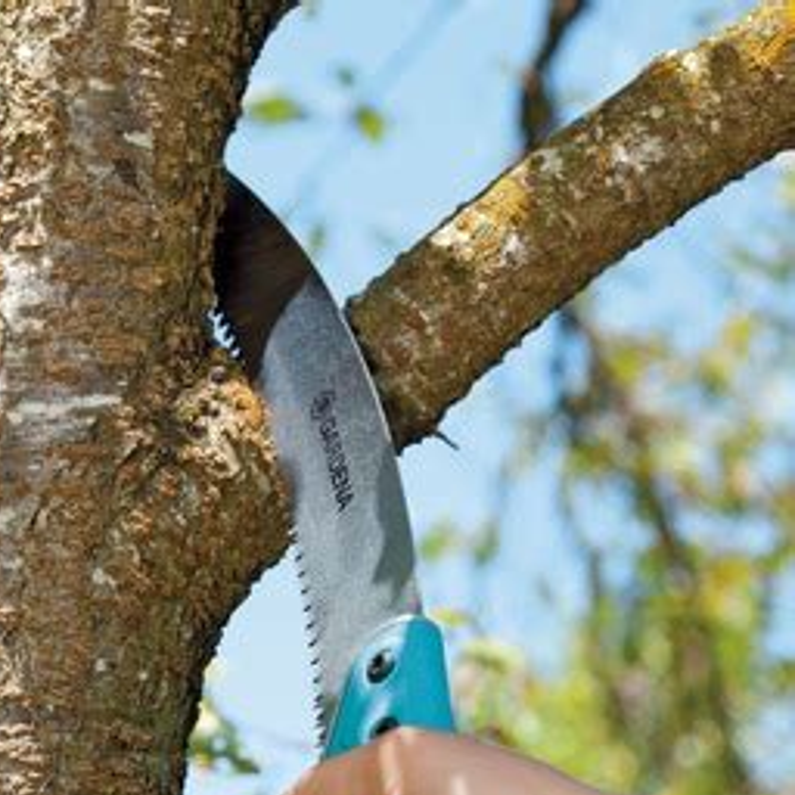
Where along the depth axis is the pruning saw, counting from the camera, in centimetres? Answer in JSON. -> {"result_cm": 118.0}
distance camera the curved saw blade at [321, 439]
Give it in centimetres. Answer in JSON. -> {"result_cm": 120.1}
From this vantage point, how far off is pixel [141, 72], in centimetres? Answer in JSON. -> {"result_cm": 116.9}
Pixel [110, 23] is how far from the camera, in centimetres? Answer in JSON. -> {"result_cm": 116.9}
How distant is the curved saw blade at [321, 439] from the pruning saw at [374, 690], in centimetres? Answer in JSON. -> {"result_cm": 8.8}
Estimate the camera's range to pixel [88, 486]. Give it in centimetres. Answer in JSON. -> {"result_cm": 113.4}
